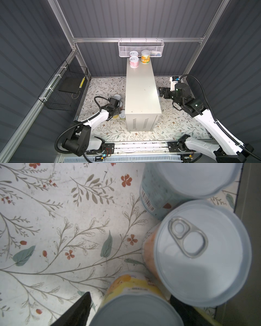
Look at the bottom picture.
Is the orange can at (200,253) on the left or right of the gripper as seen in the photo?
right
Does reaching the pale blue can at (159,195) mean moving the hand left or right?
right
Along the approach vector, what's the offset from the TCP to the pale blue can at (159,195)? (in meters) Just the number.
0.04
